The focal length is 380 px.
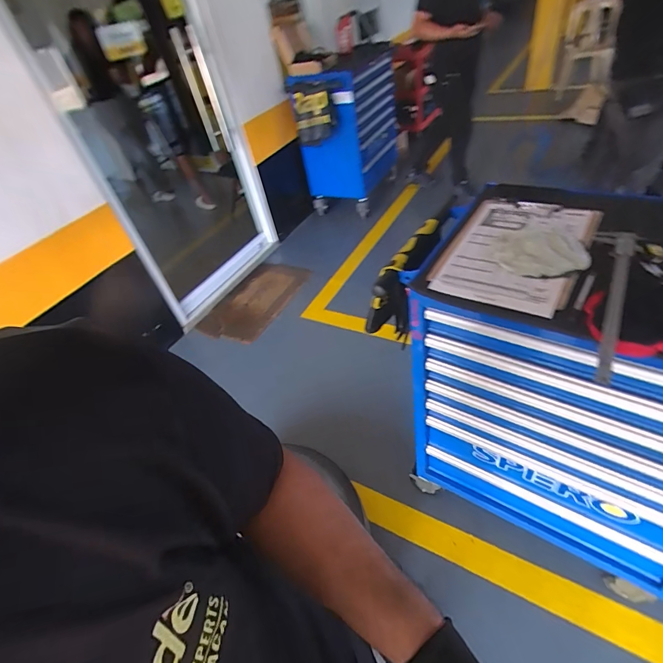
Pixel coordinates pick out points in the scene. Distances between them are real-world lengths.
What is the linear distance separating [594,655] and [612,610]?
12.7cm

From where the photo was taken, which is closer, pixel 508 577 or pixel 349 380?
pixel 508 577

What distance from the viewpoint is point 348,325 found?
2.103m

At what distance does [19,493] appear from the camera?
0.131m

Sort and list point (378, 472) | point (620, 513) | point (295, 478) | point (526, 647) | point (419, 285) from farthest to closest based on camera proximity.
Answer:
1. point (378, 472)
2. point (526, 647)
3. point (620, 513)
4. point (419, 285)
5. point (295, 478)

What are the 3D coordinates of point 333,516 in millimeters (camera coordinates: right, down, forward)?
(2, 168, 347)

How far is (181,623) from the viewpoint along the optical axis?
0.165m

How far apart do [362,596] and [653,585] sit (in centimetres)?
105.0

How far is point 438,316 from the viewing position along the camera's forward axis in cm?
75.5

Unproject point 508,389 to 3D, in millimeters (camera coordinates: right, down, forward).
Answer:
(369, 121, 800)

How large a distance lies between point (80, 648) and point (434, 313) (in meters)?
0.706

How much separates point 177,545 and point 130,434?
0.051 meters

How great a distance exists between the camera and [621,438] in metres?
0.717

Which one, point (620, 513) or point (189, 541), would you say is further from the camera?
point (620, 513)

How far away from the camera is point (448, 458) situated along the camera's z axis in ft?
3.691

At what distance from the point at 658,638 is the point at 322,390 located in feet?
5.037

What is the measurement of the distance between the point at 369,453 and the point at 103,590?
6.609 feet

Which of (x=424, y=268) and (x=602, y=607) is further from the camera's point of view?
(x=602, y=607)

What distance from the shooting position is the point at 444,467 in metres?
1.199

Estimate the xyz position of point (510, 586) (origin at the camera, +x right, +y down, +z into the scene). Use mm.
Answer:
(545, 775, 1164)

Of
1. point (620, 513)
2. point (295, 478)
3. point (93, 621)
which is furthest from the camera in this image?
point (620, 513)

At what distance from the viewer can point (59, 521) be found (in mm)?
135

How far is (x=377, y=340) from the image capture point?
1.984 m
